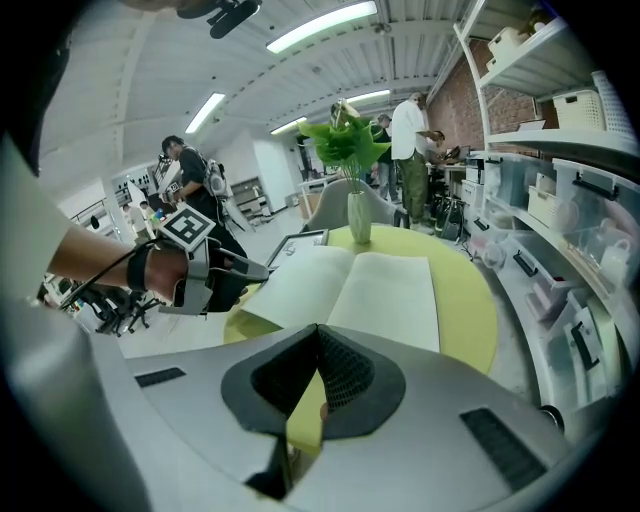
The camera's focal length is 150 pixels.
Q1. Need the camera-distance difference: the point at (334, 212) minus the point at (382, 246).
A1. Approximately 1.7 feet

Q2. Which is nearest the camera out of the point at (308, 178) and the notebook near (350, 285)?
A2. The notebook near (350, 285)

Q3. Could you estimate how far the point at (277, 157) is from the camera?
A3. Approximately 14.0 feet

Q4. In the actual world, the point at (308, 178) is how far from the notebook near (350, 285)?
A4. Approximately 10.4 feet

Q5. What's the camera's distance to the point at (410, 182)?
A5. Approximately 4.9 feet

